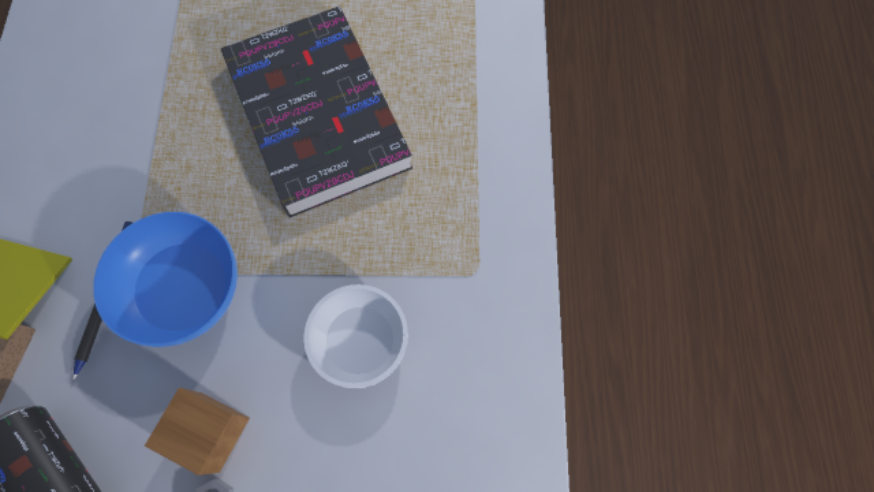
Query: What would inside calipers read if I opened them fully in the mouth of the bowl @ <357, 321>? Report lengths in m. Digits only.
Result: 0.078
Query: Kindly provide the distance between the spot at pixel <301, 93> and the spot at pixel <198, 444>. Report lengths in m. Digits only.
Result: 0.322
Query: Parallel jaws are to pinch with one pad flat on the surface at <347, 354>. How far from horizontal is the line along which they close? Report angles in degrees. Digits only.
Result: 90
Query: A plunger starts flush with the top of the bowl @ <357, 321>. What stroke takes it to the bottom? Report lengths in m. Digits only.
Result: 0.025
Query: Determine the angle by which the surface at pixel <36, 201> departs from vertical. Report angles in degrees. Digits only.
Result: 90
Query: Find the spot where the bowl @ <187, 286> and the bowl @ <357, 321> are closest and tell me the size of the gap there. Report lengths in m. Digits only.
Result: 0.067
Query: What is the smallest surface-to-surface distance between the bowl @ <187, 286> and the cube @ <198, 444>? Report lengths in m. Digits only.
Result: 0.037
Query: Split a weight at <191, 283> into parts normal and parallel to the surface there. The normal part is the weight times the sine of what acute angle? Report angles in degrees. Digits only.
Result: 90
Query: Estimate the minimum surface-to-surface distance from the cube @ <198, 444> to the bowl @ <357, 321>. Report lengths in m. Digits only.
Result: 0.068
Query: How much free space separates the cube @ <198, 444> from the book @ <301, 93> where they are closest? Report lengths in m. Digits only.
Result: 0.170
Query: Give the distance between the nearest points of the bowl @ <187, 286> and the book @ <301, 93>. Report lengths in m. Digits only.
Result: 0.055
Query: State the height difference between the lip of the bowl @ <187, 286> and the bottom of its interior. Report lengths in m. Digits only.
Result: 0.033
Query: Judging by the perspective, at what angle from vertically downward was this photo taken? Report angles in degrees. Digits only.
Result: 19
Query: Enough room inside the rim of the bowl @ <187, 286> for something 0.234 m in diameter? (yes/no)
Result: No.
